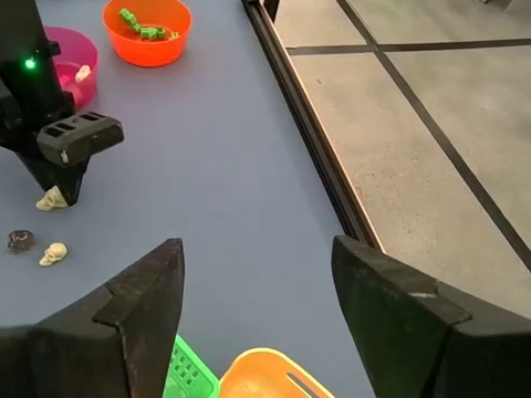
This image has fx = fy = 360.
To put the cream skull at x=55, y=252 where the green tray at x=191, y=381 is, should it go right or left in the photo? Right
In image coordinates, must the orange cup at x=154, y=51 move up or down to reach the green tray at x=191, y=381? Down
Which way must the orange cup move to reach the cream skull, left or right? Left
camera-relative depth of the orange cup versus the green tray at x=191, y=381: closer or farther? Farther
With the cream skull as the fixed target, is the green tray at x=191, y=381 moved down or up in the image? Up
